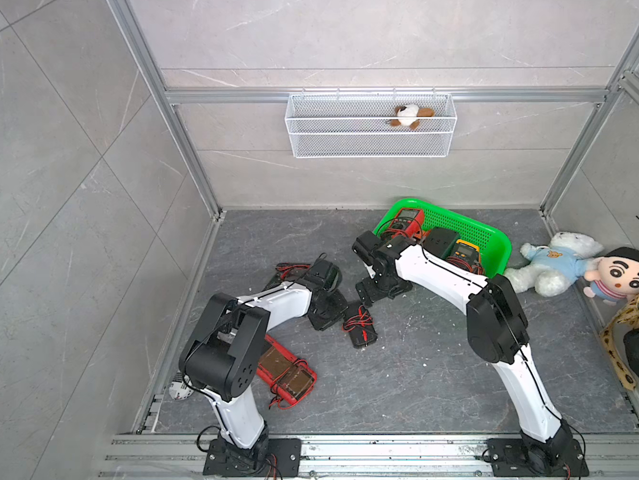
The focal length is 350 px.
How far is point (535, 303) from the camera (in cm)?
99.4
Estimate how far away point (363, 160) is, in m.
1.118
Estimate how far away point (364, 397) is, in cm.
83.0
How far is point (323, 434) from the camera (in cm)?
79.2
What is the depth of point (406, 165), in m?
1.130
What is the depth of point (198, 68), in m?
0.899
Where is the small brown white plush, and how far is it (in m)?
(406, 115), 0.890 m
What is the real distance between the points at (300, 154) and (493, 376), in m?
0.770
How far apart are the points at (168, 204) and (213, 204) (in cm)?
22.6
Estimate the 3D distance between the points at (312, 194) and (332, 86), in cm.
39.7
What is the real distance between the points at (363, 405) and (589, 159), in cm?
96.9
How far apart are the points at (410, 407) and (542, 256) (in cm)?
57.9
